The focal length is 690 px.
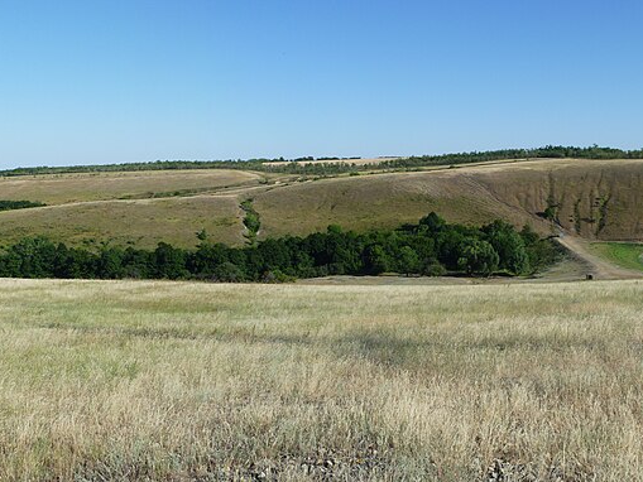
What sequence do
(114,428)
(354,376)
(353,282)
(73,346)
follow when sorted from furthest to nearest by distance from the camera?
(353,282), (73,346), (354,376), (114,428)

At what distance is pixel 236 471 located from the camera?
5475mm

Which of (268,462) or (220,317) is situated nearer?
(268,462)

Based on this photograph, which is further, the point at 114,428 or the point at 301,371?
the point at 301,371

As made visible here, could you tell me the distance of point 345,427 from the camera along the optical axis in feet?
20.6

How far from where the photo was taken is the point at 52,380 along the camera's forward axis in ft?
31.5

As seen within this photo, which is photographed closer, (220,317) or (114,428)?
(114,428)

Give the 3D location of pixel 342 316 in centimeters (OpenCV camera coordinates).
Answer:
(70, 221, 2062)

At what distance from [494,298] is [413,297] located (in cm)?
414

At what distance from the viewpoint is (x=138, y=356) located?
38.9 ft

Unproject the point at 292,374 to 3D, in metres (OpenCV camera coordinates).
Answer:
(-0.33, 1.73, 9.25)

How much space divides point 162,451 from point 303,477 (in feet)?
4.83

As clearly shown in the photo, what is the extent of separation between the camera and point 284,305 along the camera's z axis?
25597 millimetres

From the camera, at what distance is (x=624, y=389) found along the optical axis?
7.17 meters

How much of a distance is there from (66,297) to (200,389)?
80.0ft

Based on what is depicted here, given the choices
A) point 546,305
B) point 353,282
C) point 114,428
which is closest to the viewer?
point 114,428

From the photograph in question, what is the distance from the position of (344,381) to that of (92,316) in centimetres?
1548

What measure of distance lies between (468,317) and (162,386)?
426 inches

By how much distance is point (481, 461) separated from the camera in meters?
5.26

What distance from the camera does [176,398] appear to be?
8.16m

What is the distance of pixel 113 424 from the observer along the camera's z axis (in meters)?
7.01

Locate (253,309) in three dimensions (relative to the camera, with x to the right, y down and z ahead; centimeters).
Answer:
(-218, 235, 2463)

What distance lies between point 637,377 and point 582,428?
94.9 inches
